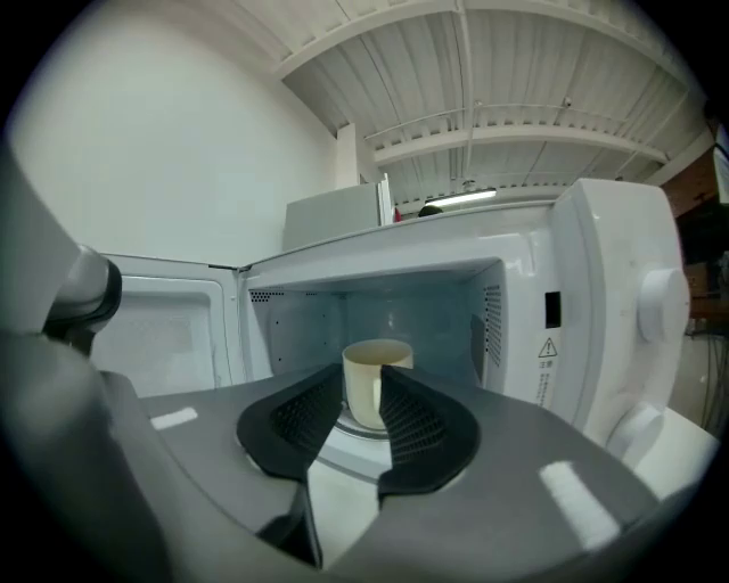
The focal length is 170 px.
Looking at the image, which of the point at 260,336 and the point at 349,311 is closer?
the point at 260,336

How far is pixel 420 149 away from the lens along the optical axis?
1734 mm

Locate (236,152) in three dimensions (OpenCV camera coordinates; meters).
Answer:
(-0.648, -0.680, 0.613)

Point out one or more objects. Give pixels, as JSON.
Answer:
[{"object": "glass turntable", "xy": [355, 432]}, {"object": "cream cup", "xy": [377, 378]}]

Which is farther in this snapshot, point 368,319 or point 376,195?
point 376,195

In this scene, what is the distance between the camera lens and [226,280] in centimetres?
18.4

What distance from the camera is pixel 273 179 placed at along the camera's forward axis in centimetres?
84.6

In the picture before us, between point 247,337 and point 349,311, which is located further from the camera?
point 349,311

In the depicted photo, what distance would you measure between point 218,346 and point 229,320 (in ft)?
0.119

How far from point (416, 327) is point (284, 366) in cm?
28.8

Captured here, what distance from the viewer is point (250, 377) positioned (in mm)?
197

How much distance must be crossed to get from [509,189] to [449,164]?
4.925ft

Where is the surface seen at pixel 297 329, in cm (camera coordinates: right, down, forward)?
(-11.9, 7.7, 29.0)

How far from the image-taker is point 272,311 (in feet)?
0.786

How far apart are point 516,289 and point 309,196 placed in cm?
131.9

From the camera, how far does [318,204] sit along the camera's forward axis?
75.8 cm

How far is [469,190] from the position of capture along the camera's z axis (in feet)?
7.696

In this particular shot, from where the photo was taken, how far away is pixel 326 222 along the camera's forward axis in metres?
0.739
